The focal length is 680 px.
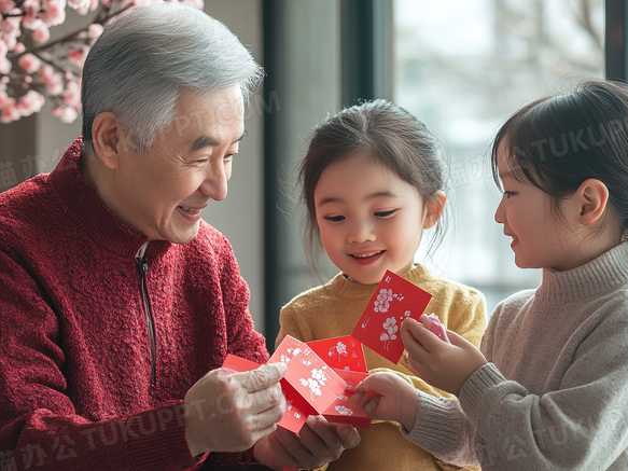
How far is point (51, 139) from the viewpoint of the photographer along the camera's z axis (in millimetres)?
3063

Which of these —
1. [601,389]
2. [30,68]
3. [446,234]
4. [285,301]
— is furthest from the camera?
[285,301]

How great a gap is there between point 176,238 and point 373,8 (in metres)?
1.77

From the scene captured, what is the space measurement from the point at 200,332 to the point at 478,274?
141cm

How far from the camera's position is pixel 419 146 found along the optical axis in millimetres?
1617

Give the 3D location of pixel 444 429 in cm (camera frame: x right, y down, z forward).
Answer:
(24, 36, 126)

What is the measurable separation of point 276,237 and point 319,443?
2125 millimetres

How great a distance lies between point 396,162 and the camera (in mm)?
1526

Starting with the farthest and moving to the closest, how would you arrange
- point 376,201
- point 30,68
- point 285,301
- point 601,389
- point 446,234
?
point 285,301 > point 30,68 > point 446,234 > point 376,201 > point 601,389

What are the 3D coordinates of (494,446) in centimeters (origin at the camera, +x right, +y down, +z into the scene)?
(30, 35, 110)

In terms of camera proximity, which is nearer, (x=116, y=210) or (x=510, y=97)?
(x=116, y=210)

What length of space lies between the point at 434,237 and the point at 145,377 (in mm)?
810

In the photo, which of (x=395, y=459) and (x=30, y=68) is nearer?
(x=395, y=459)

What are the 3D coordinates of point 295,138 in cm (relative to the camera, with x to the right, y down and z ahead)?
(-9, -49, 339)

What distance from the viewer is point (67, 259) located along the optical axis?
138 centimetres

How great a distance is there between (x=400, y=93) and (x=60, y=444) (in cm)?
214

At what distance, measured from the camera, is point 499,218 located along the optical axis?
130 centimetres

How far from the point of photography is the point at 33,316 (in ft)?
4.21

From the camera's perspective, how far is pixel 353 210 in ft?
4.97

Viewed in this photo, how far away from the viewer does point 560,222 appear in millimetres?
1213

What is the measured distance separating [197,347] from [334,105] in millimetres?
1850

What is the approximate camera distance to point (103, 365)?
4.59ft
